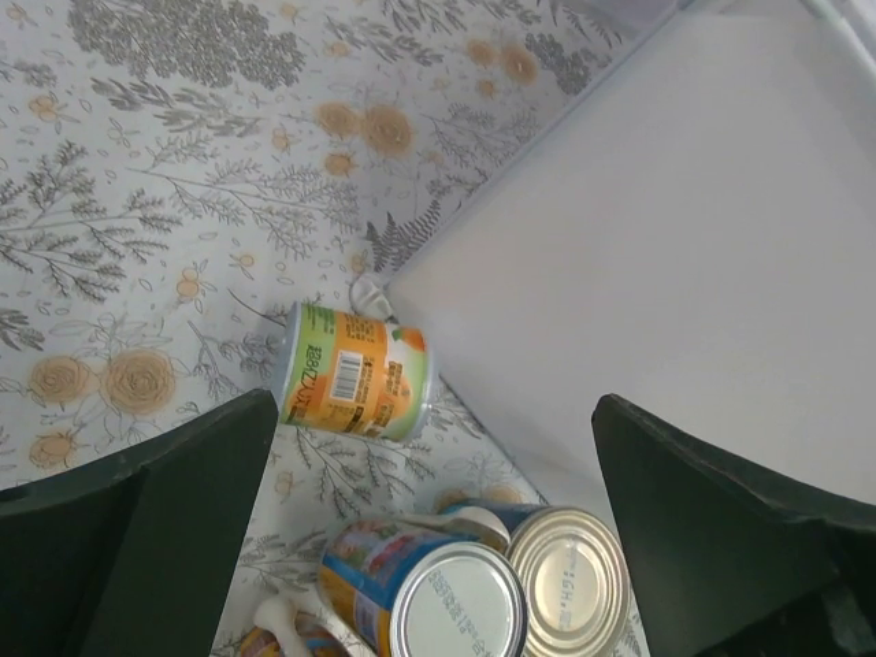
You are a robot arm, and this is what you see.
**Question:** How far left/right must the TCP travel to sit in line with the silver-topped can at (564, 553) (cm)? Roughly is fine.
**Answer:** right: 7

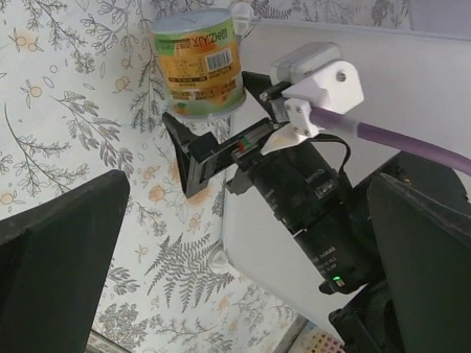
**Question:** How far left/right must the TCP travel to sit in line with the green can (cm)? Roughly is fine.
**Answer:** left: 4

